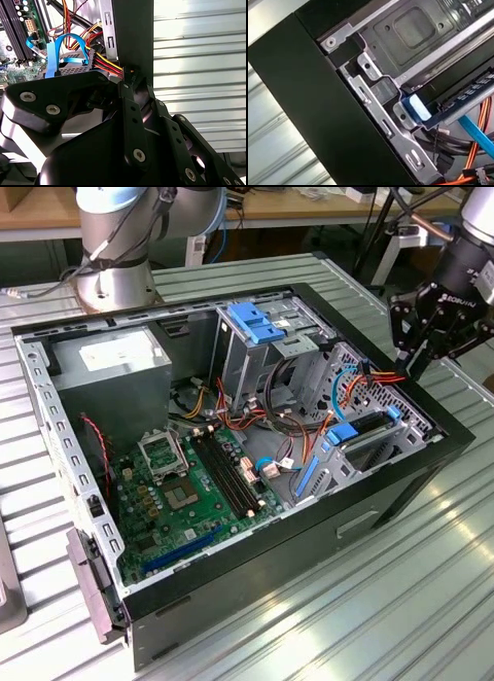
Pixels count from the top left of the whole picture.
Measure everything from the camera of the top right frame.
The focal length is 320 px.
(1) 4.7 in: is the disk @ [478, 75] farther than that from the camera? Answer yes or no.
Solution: Yes
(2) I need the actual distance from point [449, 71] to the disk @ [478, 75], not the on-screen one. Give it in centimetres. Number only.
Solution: 1.8
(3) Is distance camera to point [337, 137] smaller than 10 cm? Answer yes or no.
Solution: No
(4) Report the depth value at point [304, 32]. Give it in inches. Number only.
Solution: 6.7
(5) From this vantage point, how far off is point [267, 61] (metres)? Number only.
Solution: 0.173
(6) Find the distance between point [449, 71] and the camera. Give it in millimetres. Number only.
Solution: 190
